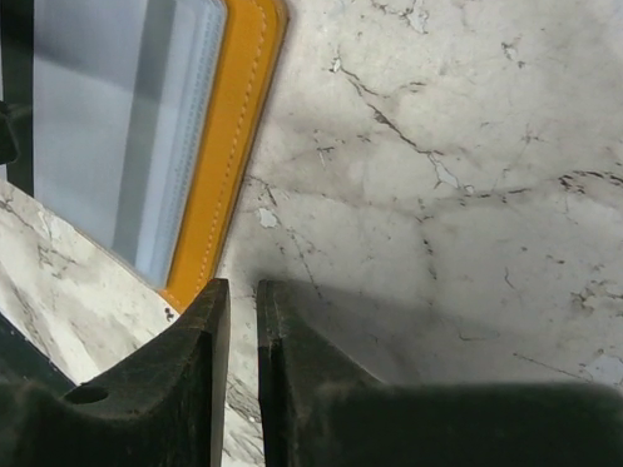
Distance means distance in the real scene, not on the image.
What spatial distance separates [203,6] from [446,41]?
0.054 meters

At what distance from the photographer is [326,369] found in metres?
0.084

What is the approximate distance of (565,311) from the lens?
0.110m

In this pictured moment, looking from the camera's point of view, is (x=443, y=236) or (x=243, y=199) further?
(x=243, y=199)

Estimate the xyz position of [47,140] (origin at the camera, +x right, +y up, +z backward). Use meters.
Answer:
(-0.083, 0.029, -0.164)

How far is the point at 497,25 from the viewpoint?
0.096 m

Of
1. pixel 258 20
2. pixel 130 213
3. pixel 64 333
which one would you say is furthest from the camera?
pixel 64 333

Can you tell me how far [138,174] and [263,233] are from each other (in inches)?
1.58

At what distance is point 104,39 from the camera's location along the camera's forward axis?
0.136 meters

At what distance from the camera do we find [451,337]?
12.7 centimetres

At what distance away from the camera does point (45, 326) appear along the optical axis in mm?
250

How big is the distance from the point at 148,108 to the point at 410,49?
2.76 inches

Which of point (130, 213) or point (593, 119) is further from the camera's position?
point (130, 213)

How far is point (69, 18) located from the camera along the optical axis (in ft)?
0.453

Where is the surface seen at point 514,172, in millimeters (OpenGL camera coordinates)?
(38, 12, -104)

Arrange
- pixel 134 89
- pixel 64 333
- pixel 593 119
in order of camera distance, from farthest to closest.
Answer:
pixel 64 333 > pixel 134 89 > pixel 593 119

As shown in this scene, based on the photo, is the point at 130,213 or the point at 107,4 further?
the point at 130,213

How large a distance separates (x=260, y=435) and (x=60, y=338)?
119 mm

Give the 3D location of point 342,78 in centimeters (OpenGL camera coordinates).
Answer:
(0.6, 3.3, -11.6)

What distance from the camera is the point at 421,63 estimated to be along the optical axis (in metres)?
0.105

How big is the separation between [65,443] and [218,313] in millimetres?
79

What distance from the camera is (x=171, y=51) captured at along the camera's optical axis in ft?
0.420
